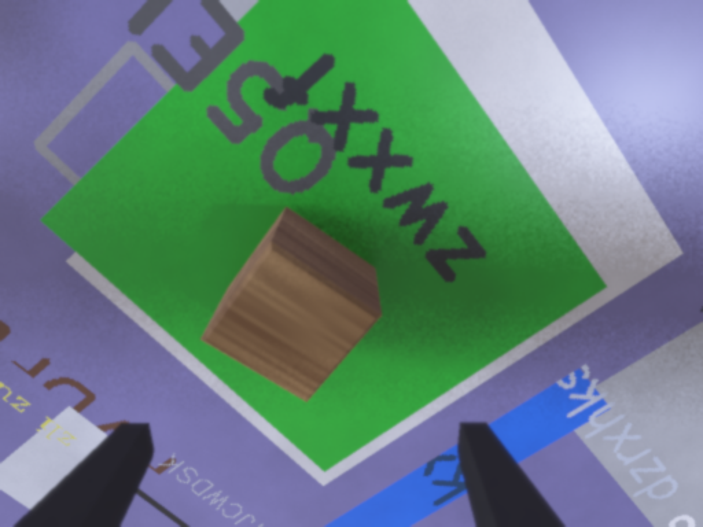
Prompt: Please tell me the depth of the cube @ (295, 306) as seen from the camera. In meters, please. Roughly is fine. Digits only.
Response: 0.15

Prompt: How far into the scene is the spot at pixel (234, 398), counting from the camera? In meters, please. Roughly is fine. Digits only.
Response: 0.22

Prompt: What's the camera's distance to the spot at pixel (702, 308)? In meters, please. Roughly is fine. Digits only.
Response: 0.20

Prompt: How far are the spot at pixel (692, 314) and the cube @ (295, 306) from each other? In meters, please. Roughly is fine. Digits only.
Response: 0.17

Prompt: Could you check which is nearer to the camera, the spot at pixel (692, 314) or the spot at pixel (695, 485)?
Response: spot at pixel (692, 314)

Prompt: Does the spot at pixel (390, 26) sit beyond the 0.4 m mark from the camera? Yes or no?
Response: No.

